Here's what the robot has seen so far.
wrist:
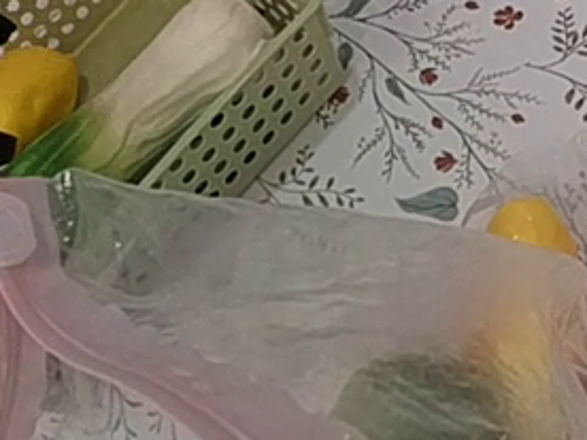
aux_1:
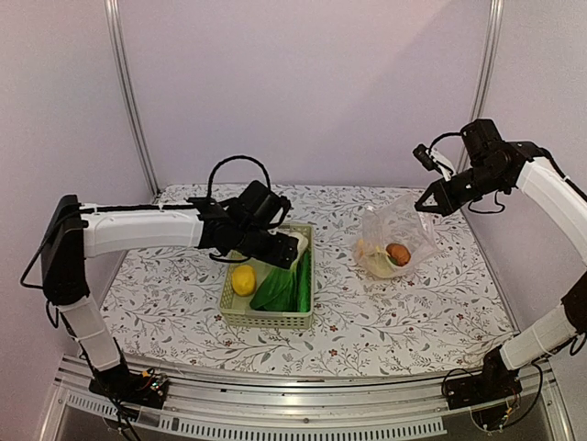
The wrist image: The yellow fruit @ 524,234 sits 0.31m from the camera.
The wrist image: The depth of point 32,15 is 0.46m.
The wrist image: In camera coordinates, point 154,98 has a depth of 0.37m.
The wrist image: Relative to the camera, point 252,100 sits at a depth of 0.36m.
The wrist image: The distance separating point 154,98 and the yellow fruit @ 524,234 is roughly 0.20m.
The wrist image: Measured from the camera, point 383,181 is 0.39m away.
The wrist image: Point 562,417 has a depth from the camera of 0.26m.
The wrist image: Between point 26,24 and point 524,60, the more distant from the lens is point 26,24.
